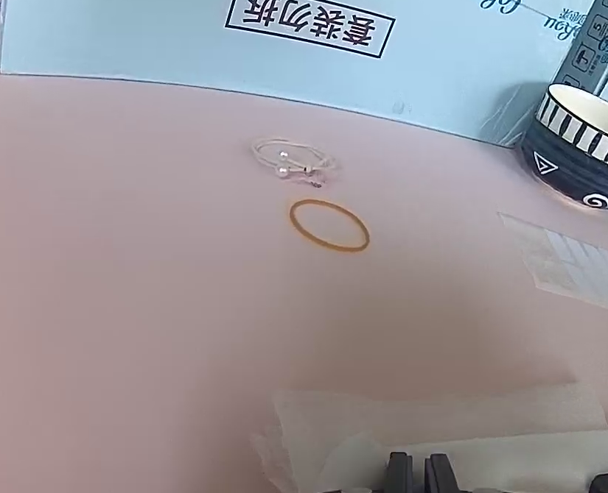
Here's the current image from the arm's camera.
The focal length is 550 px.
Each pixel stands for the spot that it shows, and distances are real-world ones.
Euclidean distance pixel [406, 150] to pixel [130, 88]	21 centimetres
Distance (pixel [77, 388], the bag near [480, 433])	14 centimetres
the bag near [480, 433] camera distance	18 centimetres
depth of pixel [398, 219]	31 centimetres
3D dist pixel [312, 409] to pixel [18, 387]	10 centimetres
